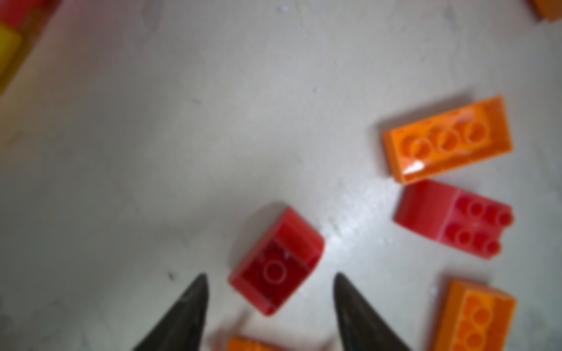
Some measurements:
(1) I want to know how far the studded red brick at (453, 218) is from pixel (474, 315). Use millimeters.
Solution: 66
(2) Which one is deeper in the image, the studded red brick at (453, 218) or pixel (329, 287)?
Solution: pixel (329, 287)
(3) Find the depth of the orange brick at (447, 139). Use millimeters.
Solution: 118
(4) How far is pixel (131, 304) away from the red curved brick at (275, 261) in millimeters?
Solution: 120
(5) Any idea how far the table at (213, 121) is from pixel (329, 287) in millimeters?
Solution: 135
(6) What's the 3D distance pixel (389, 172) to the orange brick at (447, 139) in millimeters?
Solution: 36
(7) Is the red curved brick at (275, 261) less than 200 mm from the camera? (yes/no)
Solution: Yes
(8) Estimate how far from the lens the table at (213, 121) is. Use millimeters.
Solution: 132
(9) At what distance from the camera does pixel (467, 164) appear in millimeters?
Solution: 114
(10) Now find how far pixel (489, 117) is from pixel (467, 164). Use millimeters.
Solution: 29
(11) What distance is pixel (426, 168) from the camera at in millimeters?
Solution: 120
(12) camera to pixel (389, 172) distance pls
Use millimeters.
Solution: 129
